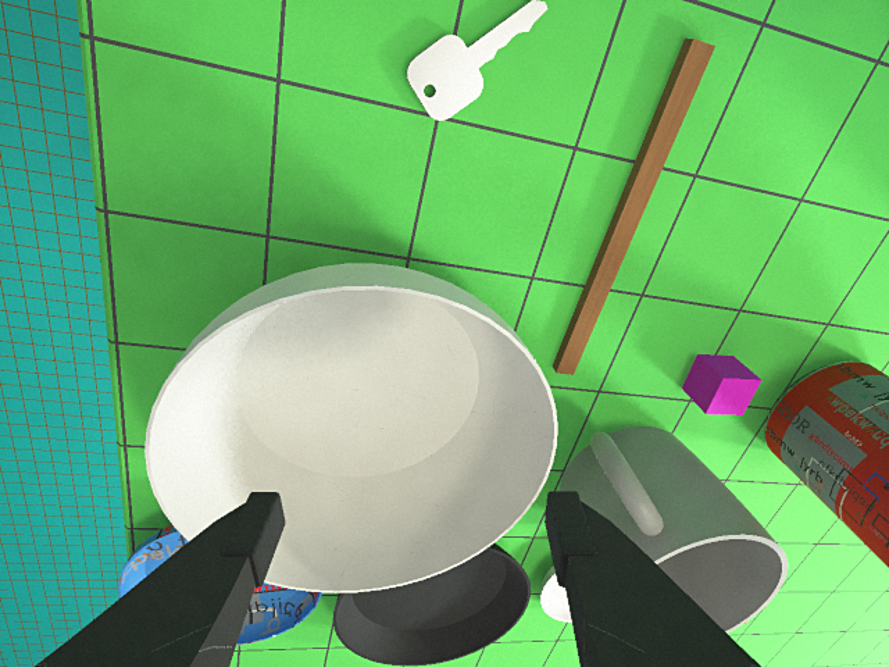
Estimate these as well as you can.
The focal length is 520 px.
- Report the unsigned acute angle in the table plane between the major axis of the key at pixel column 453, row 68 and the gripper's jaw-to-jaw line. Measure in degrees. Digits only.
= 32
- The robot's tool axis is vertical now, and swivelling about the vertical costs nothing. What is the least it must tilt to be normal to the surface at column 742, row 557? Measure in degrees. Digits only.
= 88
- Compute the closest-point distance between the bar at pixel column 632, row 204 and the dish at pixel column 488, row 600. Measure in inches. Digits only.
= 3.9
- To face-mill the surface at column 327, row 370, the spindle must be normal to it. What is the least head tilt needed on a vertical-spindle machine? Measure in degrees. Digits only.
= 0
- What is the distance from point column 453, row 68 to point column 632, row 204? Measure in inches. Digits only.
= 3.3
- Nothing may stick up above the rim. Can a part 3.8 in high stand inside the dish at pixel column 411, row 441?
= No.
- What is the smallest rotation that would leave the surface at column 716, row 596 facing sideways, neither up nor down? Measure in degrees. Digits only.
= 2
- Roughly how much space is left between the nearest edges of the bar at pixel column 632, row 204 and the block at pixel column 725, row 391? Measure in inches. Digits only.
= 2.4
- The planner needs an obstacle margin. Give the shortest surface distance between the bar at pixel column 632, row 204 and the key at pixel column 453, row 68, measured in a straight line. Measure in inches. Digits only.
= 2.0
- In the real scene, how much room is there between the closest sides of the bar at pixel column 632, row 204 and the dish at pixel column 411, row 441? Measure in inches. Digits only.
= 1.0
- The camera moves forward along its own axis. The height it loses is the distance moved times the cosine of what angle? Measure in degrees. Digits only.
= 32
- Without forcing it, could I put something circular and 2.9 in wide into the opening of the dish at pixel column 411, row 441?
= Yes.
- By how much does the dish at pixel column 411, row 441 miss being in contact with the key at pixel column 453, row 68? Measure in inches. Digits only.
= 2.0
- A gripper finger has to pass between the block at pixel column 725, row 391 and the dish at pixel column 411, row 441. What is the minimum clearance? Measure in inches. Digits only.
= 3.5
